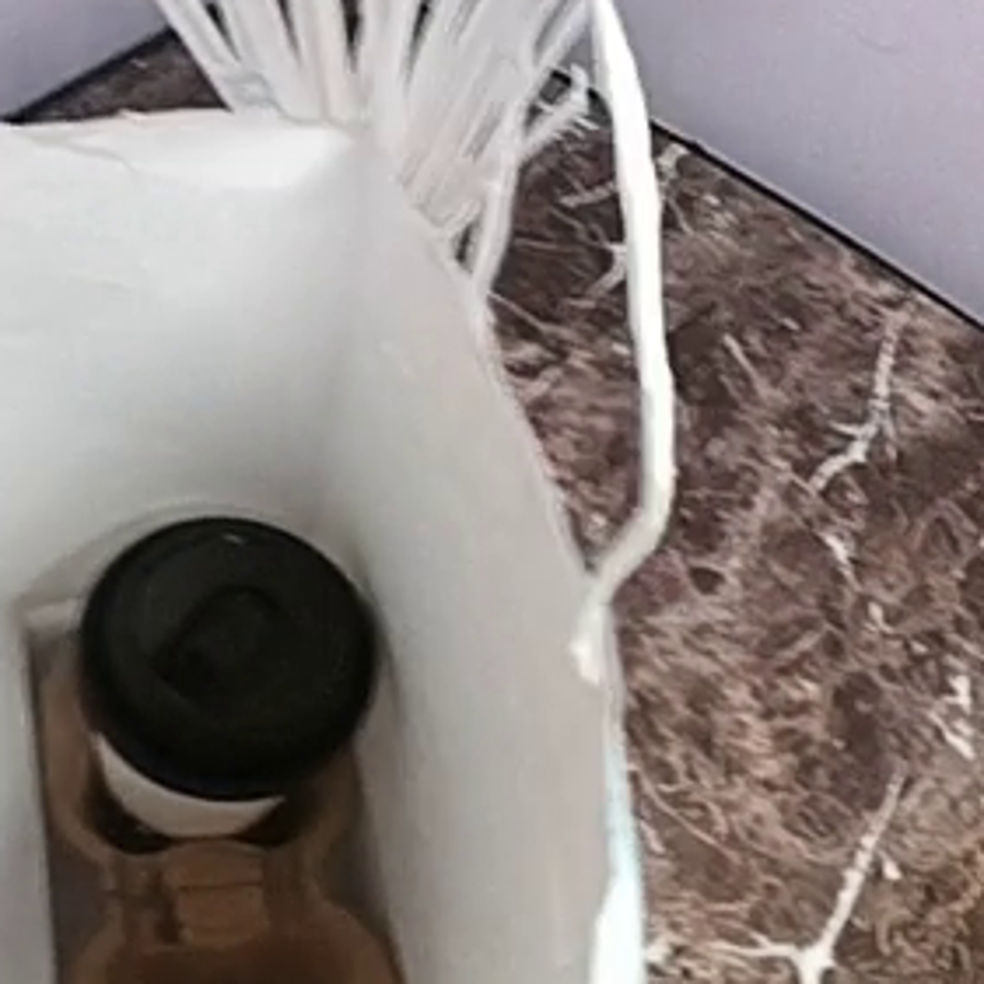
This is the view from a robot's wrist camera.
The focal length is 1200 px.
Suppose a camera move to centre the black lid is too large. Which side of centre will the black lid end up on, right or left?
right
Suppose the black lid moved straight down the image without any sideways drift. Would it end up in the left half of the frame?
yes
